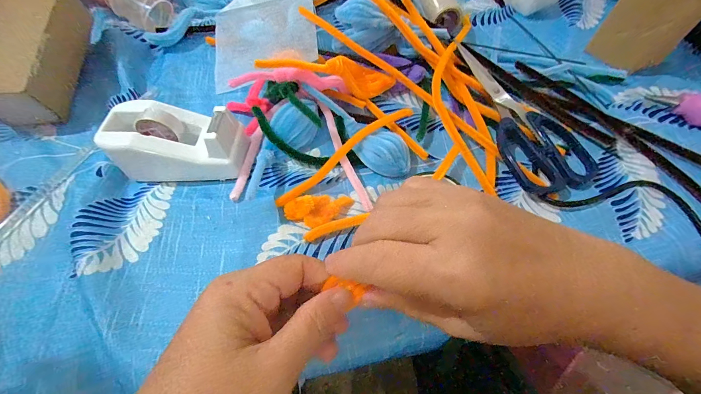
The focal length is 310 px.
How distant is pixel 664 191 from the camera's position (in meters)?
0.242

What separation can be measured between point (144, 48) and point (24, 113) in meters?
0.135

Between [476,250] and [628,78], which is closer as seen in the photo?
[476,250]

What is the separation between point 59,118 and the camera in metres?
0.287

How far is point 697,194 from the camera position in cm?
24.4

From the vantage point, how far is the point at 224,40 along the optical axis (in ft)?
1.140

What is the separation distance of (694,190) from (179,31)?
520 millimetres

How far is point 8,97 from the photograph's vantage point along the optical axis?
0.867 ft

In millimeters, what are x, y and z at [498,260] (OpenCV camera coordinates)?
(57, 24, 118)

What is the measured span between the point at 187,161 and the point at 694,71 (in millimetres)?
506

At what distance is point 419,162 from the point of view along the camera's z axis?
0.268 metres

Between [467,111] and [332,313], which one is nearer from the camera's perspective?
[332,313]

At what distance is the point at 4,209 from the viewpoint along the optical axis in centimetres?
24.2

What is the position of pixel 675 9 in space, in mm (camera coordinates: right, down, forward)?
(304, -175, 288)

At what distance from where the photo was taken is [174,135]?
0.791 feet

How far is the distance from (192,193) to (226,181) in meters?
0.028

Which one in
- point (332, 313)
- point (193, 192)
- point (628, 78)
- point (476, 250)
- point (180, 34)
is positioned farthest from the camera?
point (180, 34)

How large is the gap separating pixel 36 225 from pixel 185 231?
0.116m

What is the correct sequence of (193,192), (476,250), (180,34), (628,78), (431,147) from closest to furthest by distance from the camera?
(476,250) → (193,192) → (431,147) → (628,78) → (180,34)

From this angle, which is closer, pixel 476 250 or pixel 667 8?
pixel 476 250

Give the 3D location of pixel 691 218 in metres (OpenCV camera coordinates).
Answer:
(0.256, 0.016, 0.231)

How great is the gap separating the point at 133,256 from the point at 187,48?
254 mm

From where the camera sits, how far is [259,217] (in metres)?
0.239
